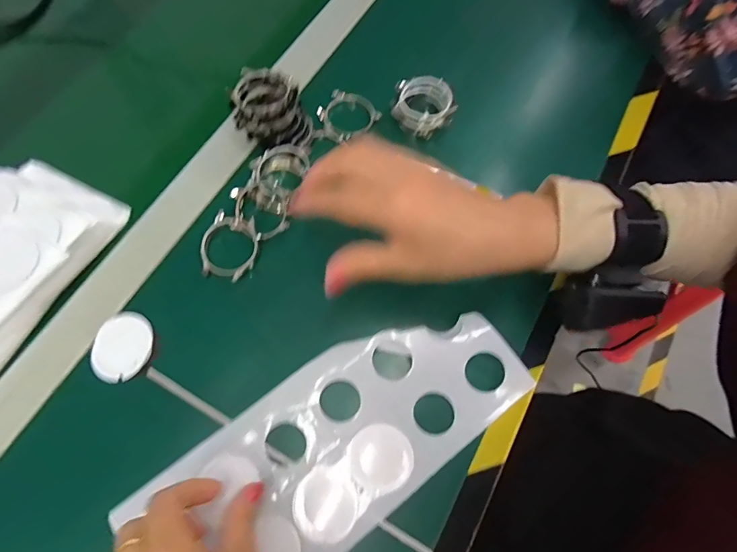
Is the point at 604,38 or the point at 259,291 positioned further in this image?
the point at 604,38

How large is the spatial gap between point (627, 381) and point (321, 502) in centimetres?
97.0

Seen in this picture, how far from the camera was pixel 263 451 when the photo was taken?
0.286 m

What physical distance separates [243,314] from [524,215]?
228 mm

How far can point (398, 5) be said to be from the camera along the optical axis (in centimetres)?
69.2

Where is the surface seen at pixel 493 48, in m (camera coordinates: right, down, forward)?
(0.188, -0.344, 0.630)

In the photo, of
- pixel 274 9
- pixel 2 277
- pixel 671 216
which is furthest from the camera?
pixel 274 9

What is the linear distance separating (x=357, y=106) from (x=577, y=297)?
25.5cm

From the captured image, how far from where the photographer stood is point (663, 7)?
1.293ft

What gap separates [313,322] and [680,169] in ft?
1.919

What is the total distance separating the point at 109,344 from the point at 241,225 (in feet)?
0.430

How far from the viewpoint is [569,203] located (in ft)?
0.839

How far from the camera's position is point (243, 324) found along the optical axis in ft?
1.125

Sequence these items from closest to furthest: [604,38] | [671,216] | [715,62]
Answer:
[671,216]
[715,62]
[604,38]

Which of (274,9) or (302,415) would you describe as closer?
(302,415)

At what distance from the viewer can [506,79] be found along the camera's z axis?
0.647 m

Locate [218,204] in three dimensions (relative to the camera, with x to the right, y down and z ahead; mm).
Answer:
(-124, -59, 346)

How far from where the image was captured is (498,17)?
0.593 metres

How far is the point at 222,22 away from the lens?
1.945ft

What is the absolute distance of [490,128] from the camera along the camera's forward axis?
0.734 m

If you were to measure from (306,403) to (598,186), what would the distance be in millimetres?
240

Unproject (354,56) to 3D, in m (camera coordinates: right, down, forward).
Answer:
(-0.026, -0.413, 0.786)

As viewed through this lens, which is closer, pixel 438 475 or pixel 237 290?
pixel 438 475
